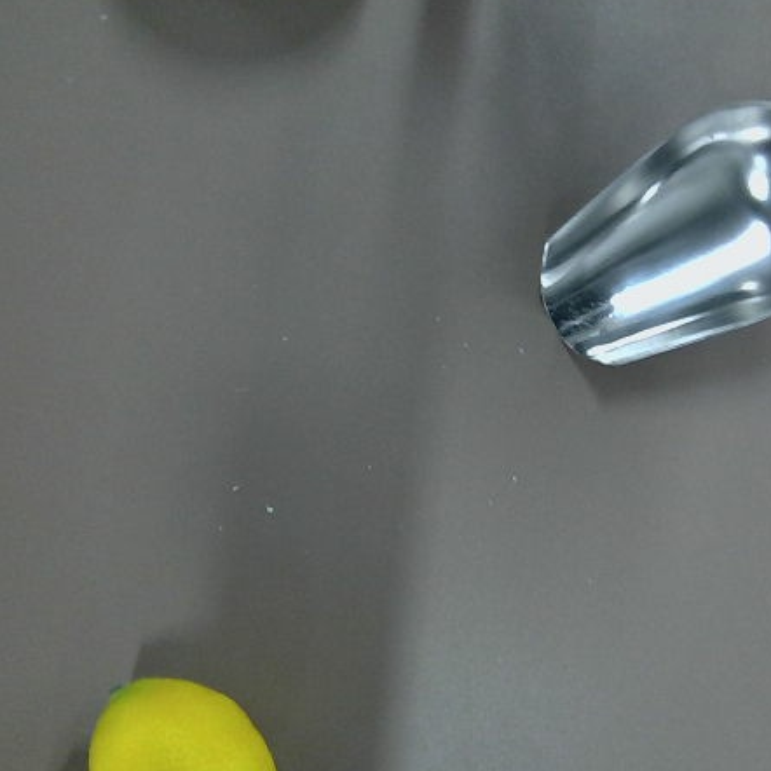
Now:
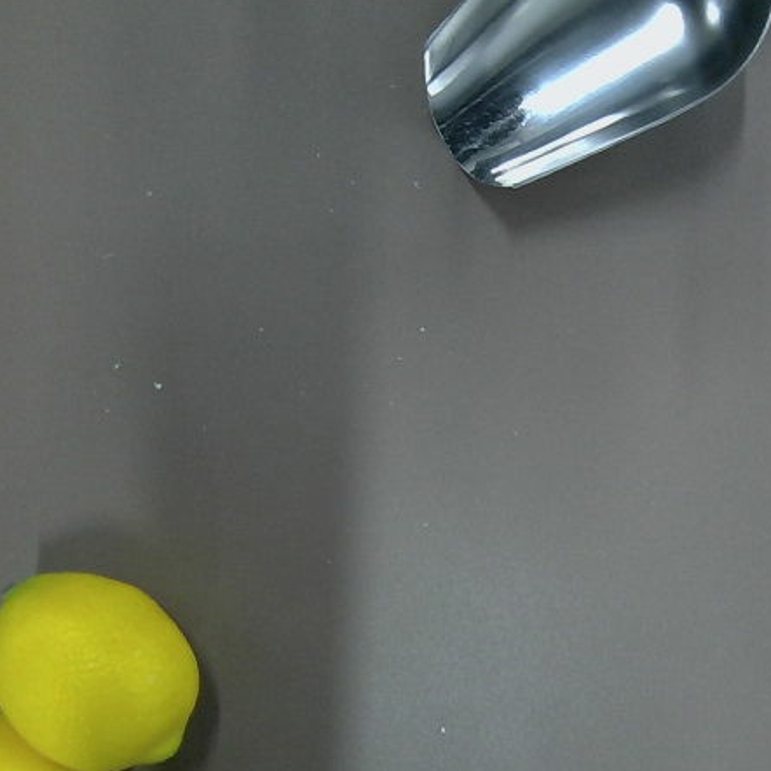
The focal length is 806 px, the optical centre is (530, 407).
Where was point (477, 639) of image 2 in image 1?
out of view
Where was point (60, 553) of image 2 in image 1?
[158, 656]
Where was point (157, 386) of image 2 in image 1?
[269, 509]
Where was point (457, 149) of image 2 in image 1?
[561, 324]
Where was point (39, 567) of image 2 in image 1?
[137, 668]
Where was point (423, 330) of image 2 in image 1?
[513, 480]
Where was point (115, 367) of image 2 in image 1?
[234, 488]
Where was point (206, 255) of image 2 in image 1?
[329, 397]
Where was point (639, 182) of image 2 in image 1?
[717, 366]
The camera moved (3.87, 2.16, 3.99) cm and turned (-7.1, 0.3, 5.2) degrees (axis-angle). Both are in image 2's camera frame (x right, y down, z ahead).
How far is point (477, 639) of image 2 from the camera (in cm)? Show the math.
In image 1: out of view, so can't triangulate
Estimated depth ≈ 36.6 cm
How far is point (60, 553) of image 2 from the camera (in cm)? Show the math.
In image 1: (158, 656)
Lens distortion: small
With the camera's turn undone = (158, 656) rotated by (7.1, -0.3, -5.2) degrees = (184, 582)
Shift in x = 184 − 60 = 124 px
Pixels from centre = 184 − 530 = -346 px
Depth = (focal length × move right − pixels from centre × move ahead) ÷ shift = (806 × 3.87 − (-346) × 3.99) ÷ 124 = (3119.22 − (-1380.54)) ÷ 124 = 4499.76 ÷ 124 = 36.3 cm
